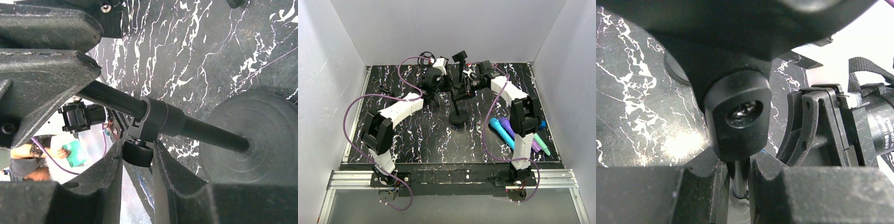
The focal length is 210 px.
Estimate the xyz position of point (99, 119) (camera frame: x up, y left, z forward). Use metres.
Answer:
(-0.021, 0.143, 0.616)

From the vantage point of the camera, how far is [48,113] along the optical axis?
0.103 m

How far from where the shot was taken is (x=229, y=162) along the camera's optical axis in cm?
22.3

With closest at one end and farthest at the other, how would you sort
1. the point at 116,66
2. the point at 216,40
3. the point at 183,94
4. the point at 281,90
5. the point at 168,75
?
the point at 281,90
the point at 216,40
the point at 183,94
the point at 168,75
the point at 116,66

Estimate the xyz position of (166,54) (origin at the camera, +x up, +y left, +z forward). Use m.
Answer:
(0.094, -0.028, 0.356)

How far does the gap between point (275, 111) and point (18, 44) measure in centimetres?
20.4

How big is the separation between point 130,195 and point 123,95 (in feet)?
1.900

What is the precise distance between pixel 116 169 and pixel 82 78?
1.59 inches

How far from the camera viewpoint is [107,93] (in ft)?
0.381

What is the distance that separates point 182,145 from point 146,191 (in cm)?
22.8

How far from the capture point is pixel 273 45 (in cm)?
21.1

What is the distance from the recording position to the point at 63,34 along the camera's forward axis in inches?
3.31

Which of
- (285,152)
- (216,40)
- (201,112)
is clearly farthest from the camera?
(201,112)

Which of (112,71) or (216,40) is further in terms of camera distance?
(112,71)

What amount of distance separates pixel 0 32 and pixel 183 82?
0.896 feet

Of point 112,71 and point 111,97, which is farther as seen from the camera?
point 112,71

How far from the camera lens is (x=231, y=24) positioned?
245 mm

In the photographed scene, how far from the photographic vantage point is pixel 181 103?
0.348 metres

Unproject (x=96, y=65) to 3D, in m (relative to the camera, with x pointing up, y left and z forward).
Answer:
(0.018, 0.020, 0.081)

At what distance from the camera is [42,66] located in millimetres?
75

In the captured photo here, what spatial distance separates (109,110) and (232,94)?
1.358 ft

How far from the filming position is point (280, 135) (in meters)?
0.187

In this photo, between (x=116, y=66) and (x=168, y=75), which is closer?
(x=168, y=75)
